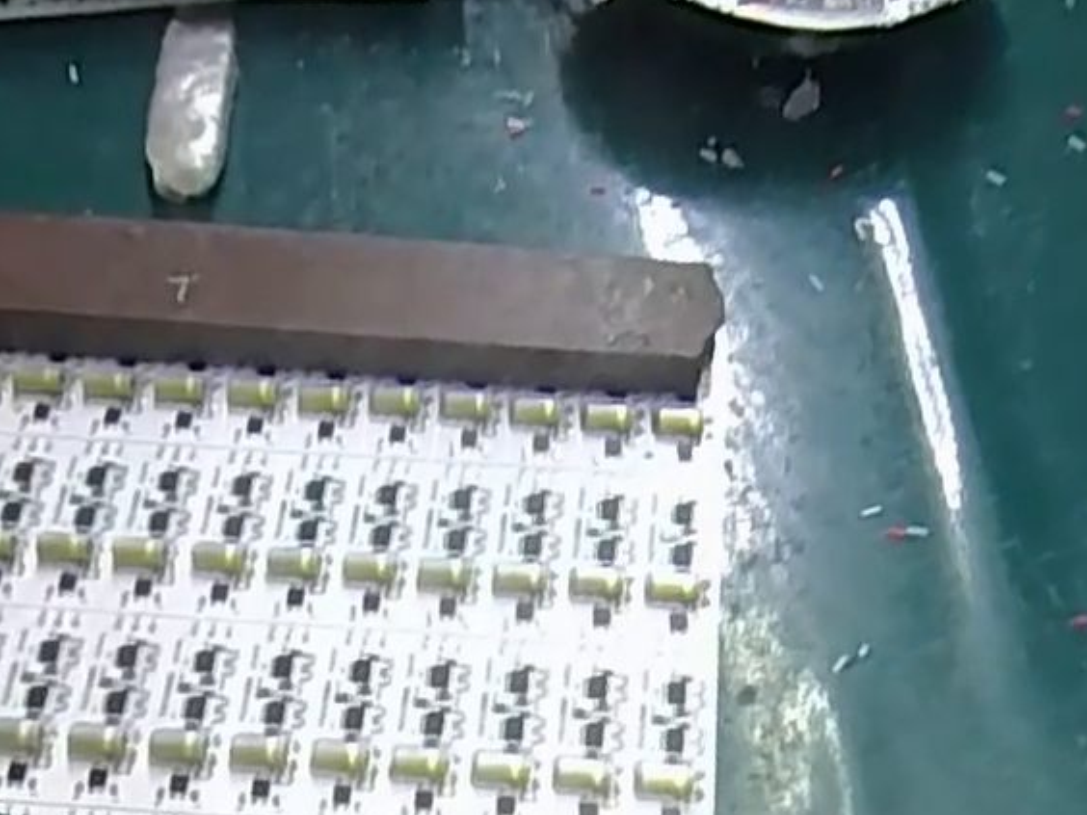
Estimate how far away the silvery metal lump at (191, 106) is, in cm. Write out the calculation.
Opposite edges: (202, 11), (177, 203)
Physical size ≈ 5.5 cm
Apparent size = √((202 - 177)² + (203 - 11)²) = 194 px
Focal length ≈ 1260 px
Depth = focal length · physical size / apparent size = 1260 · 5.5 / 194 = 35.7 cm
